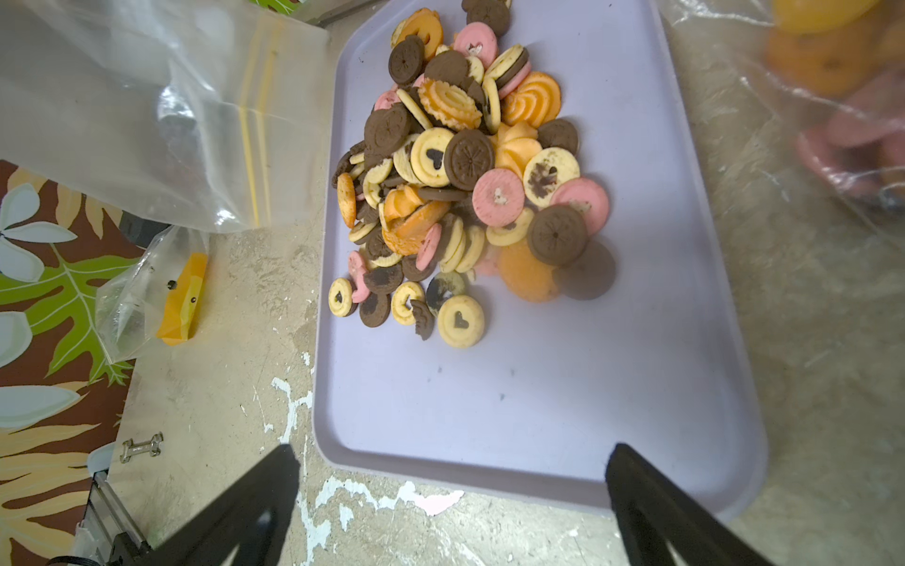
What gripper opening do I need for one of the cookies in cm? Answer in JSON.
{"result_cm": 3.1}
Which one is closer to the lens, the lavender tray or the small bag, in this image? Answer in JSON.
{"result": "lavender tray"}
